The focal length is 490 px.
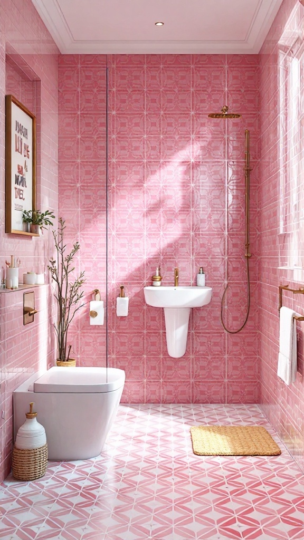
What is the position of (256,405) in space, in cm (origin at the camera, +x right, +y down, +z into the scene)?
(83, 108, 385)

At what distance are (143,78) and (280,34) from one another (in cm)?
116

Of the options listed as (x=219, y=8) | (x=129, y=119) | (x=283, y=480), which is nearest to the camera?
(x=283, y=480)

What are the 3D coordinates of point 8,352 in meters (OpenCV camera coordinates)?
(-0.75, 0.43, 2.54)

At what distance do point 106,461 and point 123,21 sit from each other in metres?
2.90

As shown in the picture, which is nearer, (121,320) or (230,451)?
(230,451)

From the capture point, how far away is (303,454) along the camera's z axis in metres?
2.61

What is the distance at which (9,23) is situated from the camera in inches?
103

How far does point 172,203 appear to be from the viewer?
3.86m

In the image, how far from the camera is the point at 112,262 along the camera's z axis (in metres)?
3.86

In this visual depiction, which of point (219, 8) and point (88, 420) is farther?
point (219, 8)

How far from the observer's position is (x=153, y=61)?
3836 millimetres

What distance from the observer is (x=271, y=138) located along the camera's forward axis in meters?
3.42

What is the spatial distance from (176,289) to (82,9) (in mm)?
2024

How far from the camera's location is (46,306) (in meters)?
2.77

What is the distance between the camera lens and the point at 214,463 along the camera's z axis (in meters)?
2.79

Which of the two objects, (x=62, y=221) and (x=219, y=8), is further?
(x=219, y=8)

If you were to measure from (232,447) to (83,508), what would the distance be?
42.7 inches

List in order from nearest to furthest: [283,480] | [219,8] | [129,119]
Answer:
[283,480] → [219,8] → [129,119]

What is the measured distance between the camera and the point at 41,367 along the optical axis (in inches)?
113

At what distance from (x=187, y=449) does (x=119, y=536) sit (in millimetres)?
1010

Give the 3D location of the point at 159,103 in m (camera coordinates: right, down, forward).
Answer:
(0.06, -1.32, 3.84)

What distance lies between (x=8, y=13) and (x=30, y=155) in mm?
757
